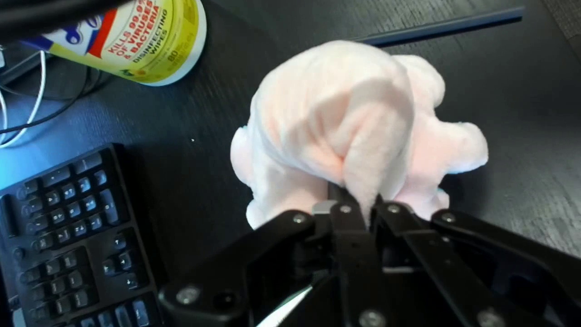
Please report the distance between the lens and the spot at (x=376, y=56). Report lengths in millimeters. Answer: Depth: 145 mm.
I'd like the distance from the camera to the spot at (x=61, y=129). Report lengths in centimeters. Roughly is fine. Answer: About 38 cm from the camera.
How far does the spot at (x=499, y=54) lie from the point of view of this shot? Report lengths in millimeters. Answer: It's 255 mm away.
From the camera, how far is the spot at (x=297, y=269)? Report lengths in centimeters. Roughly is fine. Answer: It's roughly 12 cm from the lens.
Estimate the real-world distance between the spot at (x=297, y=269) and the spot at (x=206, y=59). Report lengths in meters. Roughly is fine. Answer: They're about 0.26 m apart.
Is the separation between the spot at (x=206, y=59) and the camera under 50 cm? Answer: yep
